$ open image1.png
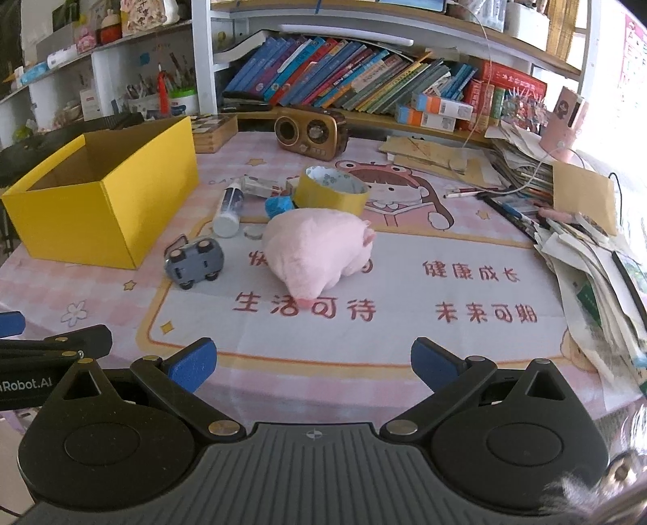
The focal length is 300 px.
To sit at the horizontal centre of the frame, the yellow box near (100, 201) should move right.
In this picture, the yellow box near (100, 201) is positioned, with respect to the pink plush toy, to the left.
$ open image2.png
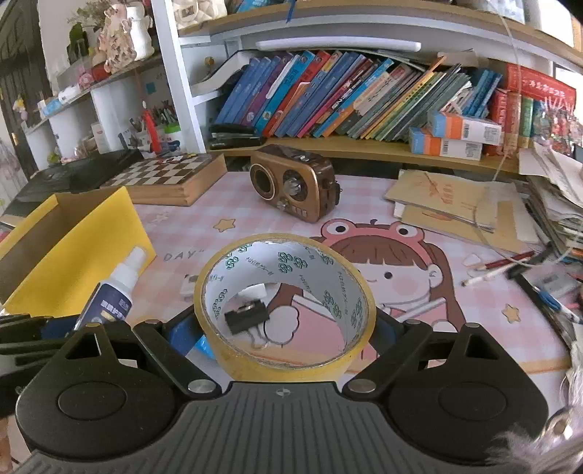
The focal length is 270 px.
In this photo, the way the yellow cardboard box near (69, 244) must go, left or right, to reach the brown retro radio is right.
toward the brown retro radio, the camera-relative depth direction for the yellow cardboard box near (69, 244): farther
